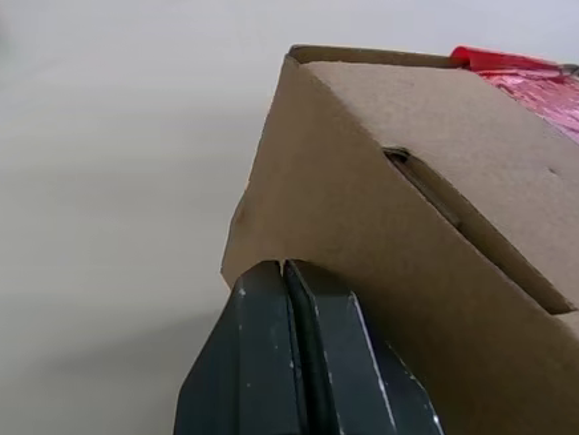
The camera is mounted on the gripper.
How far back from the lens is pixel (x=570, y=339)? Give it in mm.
65 mm

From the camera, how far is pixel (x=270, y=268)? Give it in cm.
9.3 cm

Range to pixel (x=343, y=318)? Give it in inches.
3.0 in

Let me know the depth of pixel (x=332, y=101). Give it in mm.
91 mm

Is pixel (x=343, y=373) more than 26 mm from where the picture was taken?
yep

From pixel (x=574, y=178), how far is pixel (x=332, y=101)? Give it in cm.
4.8 cm

